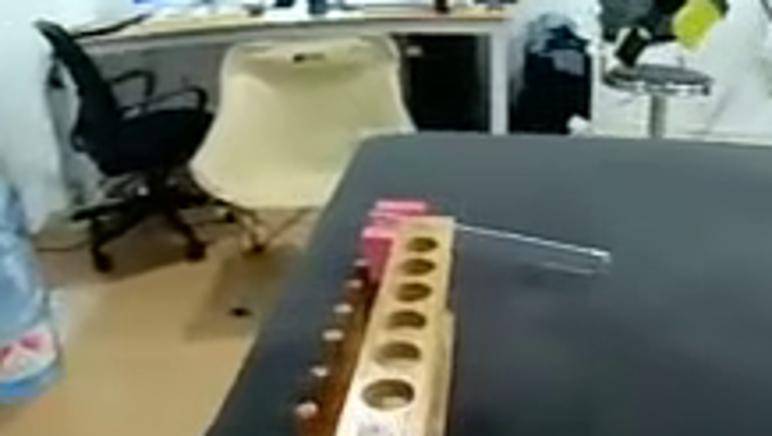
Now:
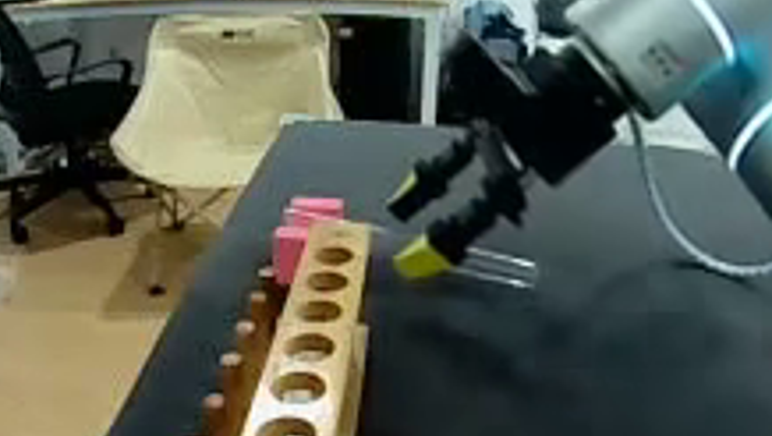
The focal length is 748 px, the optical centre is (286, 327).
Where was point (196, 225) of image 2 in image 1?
[277, 246]
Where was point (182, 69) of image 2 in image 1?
[255, 93]
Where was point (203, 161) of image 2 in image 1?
[282, 181]
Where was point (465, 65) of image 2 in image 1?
[533, 76]
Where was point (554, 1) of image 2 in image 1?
[618, 8]
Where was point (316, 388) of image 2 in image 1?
[413, 355]
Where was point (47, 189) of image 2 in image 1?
[128, 217]
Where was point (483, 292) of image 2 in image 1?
[562, 283]
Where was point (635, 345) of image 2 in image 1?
[706, 327]
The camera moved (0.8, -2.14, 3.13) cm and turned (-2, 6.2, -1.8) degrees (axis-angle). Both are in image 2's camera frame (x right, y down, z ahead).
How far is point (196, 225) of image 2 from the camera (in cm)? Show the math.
Same point in image 1: (277, 246)
Lens distortion: small
Corrected for the turn = (277, 246) rotated by (2, -6.2, 1.8) degrees = (198, 217)
Shift in y = 217 - 225 = -8 px, too small to triangulate
Estimated depth ≈ 247.2 cm
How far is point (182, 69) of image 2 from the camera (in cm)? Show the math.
Same point in image 1: (255, 93)
Lens distortion: too large to triangulate
Estimated depth ≈ 201.7 cm
